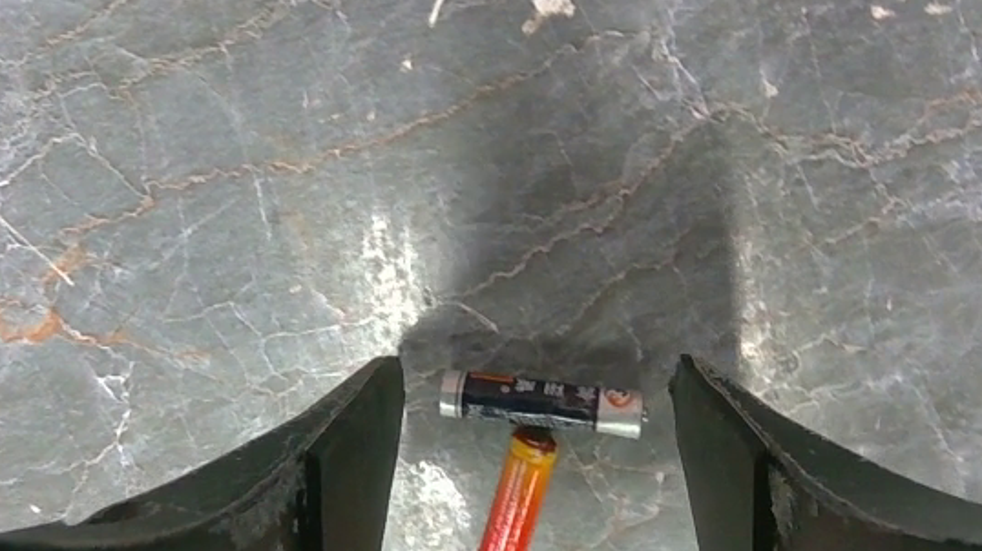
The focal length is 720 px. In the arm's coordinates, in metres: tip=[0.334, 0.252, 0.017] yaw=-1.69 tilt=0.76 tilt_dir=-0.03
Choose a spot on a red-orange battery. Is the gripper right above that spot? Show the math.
Red-orange battery: at (532, 460)
Going straight down, the gripper lands at: (536, 373)
Gap right in the picture ~ 0.000 m
Gap up in the picture ~ -0.017 m
Picture right, in the arm's axes = (cos(yaw), sin(yaw)) = (cos(-1.69), sin(-1.69)) = (-0.119, -0.993)
Picture up, in the arm's axes = (-sin(yaw), cos(yaw)) = (0.993, -0.119)
Move = gap right * picture right + gap up * picture up = 0.000 * (-0.119, -0.993) + (-0.017) * (0.993, -0.119) = (-0.017, 0.002) m
New position = tip + move = (0.334, 0.252) + (-0.017, 0.002) = (0.317, 0.254) m
Distance to move = sqrt((-0.017)**2 + 0.002**2) = 0.017 m
Lined up (within 0.02 m)? 0.017 < 0.02, so yes
